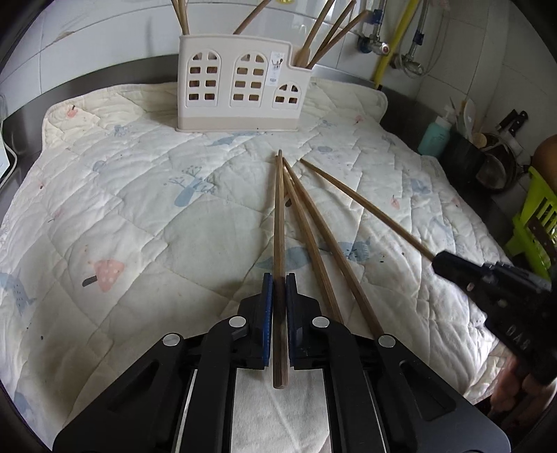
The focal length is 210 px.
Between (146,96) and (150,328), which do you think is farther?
(146,96)

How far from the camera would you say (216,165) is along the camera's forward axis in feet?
0.70

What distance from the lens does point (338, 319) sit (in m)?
0.12

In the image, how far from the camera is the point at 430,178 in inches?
12.36

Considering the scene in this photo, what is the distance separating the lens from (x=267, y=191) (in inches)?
7.82

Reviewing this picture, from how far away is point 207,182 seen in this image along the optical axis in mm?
192

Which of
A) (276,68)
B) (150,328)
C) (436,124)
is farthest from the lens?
(436,124)

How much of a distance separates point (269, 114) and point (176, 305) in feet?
0.91

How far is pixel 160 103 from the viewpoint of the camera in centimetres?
28.3

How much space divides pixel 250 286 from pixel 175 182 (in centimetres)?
12.4

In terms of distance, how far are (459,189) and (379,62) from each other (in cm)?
36.2

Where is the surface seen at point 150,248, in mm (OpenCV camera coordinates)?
(-92, 17, 132)

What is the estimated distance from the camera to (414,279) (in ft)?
0.52

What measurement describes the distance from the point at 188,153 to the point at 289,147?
129 mm

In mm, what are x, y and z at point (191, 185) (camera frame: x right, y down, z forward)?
(-82, -37, 185)

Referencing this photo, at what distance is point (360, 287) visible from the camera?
13.8 centimetres

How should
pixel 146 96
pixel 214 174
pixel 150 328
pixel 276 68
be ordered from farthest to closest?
pixel 146 96, pixel 276 68, pixel 214 174, pixel 150 328

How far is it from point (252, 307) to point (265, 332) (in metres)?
0.02

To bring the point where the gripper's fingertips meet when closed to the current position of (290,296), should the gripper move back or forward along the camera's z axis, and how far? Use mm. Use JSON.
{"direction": "back", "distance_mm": 34}

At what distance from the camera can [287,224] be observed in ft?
0.57

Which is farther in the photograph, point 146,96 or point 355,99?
point 355,99

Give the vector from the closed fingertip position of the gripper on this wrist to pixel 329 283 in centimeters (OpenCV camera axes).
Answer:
(3.3, 0.4, 0.8)

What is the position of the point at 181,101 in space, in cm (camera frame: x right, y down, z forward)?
(-13.3, -16.7, 23.2)

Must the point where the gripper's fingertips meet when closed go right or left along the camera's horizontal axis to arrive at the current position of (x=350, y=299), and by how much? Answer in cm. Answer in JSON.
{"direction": "right", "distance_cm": 4.9}

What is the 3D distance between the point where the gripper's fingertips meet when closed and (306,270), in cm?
2.4

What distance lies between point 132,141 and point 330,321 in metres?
0.31
